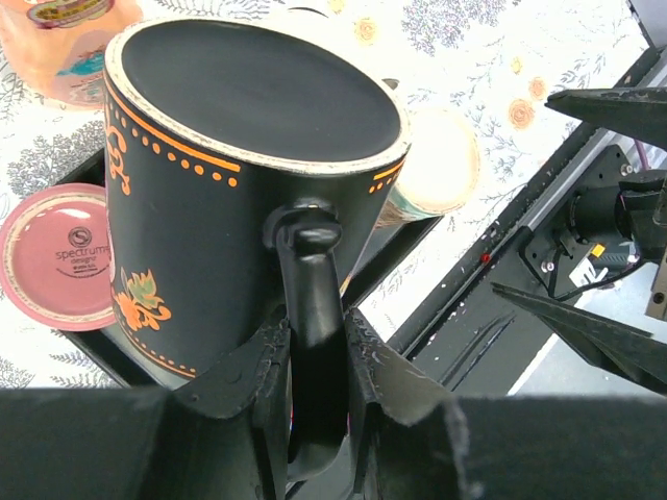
Which of the spot at <564, 55> and the spot at <323, 172> is the camera farther from?
[A] the spot at <564, 55>
[B] the spot at <323, 172>
Answer: [A]
Determine whether the spot at <597, 358> or the spot at <247, 256> is closer to the camera.
[A] the spot at <597, 358>
[B] the spot at <247, 256>
Answer: [B]
Please report the distance between the lens and the spot at <347, 338>.
[A] 4.4 inches
[B] 18.0 inches
[C] 8.9 inches
Answer: [A]
Please tell me whether the spot at <458, 261> or the spot at <322, 216> is farther from the camera.
[A] the spot at <322, 216>
[B] the spot at <458, 261>
Answer: [B]
Between the spot at <458, 261> and the spot at <322, 216>, how far is it?
[A] 51.2 inches
[B] 28.0 inches
[C] 15.3 inches
Answer: [C]
how far the spot at <347, 338> from the spot at <564, 55>
[A] 22.2 inches
[B] 42.4 inches
[C] 154.7 inches
[D] 81.0 inches
Answer: [A]
